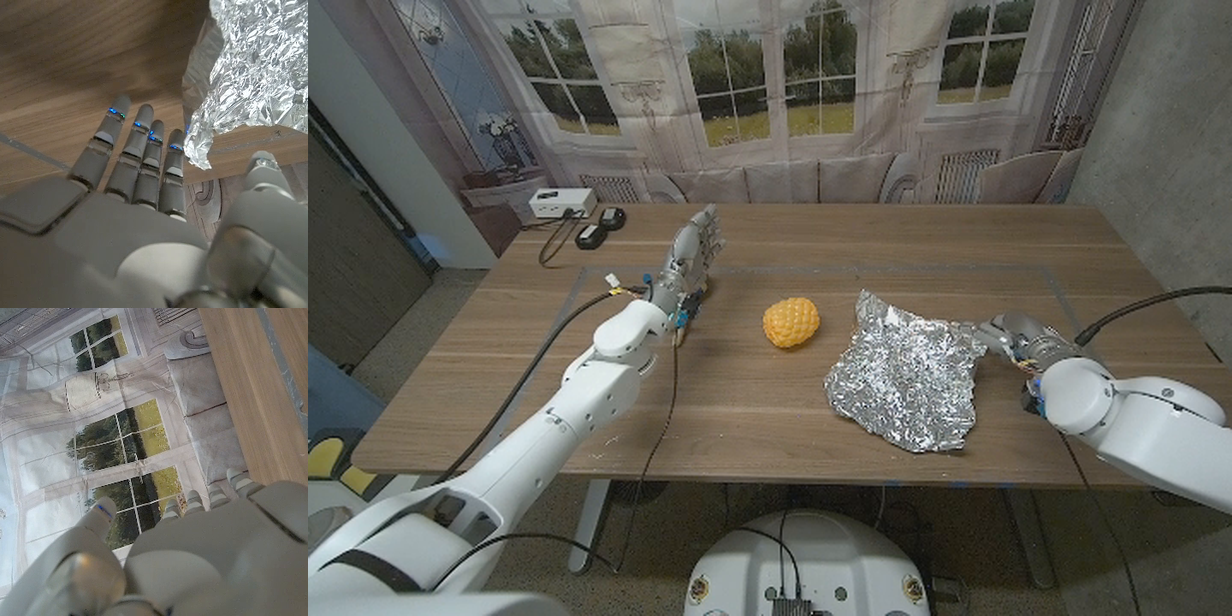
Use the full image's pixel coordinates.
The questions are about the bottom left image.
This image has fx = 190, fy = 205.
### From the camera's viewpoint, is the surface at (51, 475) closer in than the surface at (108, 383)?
yes

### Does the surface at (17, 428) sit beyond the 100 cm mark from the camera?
no

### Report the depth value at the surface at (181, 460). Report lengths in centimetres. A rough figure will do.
50 cm

